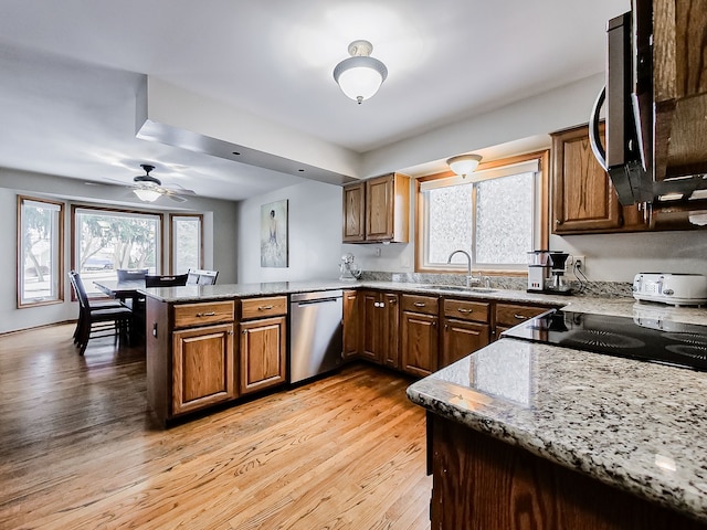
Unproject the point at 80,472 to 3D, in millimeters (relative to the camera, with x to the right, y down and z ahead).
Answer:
(-1460, 1106, 1703)

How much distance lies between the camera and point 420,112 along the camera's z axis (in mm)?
2695

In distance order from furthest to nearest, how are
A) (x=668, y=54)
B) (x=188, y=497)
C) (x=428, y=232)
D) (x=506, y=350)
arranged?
(x=428, y=232), (x=188, y=497), (x=506, y=350), (x=668, y=54)

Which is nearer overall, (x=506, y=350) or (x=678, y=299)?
(x=506, y=350)

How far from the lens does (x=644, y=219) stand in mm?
1950

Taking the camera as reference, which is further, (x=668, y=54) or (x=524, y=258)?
(x=524, y=258)

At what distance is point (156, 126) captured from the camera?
2.27 meters

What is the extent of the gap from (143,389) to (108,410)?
0.41 metres

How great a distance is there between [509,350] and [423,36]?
1781mm

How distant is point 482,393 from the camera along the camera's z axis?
0.60m

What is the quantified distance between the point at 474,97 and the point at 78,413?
3779mm

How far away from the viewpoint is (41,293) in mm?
5219

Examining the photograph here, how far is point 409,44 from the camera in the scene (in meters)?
1.87

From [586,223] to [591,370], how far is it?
1.85 meters

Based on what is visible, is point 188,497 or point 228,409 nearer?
point 188,497

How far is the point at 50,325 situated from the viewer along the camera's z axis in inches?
205

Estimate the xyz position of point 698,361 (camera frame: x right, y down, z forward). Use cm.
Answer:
(85, 24, 79)

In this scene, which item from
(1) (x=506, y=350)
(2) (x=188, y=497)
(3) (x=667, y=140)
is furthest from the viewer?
(2) (x=188, y=497)

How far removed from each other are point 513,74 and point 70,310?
718 cm

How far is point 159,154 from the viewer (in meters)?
3.74

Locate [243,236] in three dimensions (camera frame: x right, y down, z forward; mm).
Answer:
(-2271, -582, 6590)

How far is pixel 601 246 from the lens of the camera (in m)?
2.35

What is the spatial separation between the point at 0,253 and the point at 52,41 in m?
4.52
